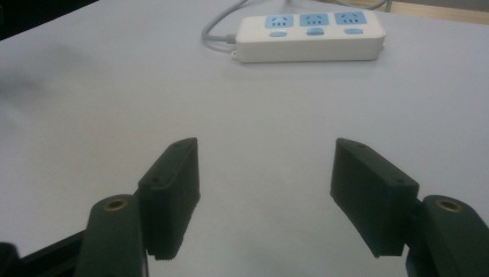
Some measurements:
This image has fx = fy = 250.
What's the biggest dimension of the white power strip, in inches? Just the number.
6.4
